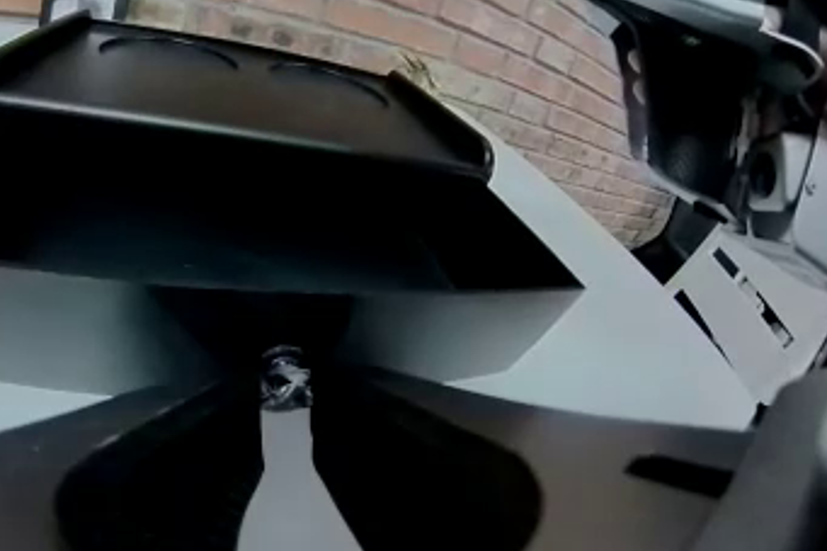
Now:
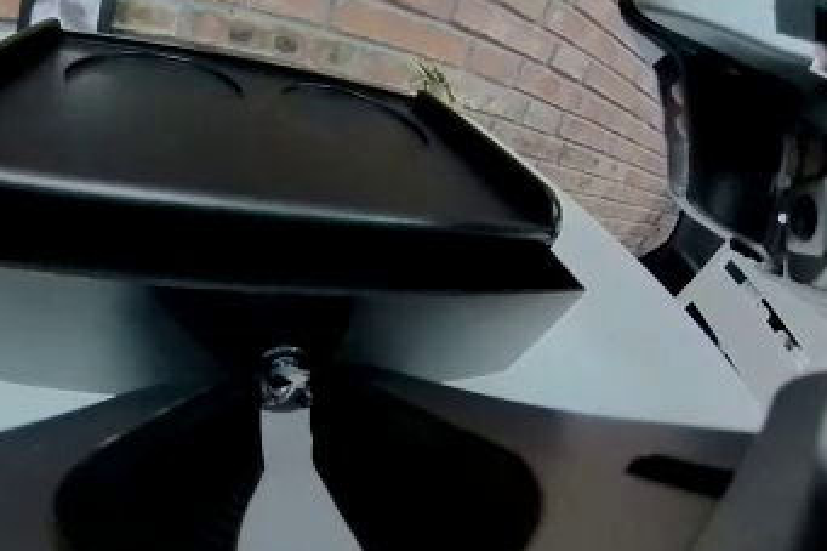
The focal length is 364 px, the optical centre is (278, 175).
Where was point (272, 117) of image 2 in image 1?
[260, 84]
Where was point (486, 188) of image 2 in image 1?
[431, 138]
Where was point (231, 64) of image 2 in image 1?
[233, 47]
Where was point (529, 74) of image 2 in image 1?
[514, 66]
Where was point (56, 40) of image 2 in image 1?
[85, 26]
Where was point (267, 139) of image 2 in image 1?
[255, 96]
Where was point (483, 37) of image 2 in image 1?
[468, 31]
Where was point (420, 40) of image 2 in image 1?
[408, 34]
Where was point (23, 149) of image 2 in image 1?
[79, 92]
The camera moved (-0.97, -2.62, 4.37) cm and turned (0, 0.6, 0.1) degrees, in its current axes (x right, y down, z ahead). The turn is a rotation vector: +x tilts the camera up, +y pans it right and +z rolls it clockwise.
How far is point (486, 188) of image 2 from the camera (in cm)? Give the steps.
In image 1: (431, 138)
Lens distortion: too large to triangulate
Depth ≈ 15.1 cm
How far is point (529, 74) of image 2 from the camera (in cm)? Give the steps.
In image 1: (514, 66)
Lens distortion: too large to triangulate
Depth ≈ 56.0 cm
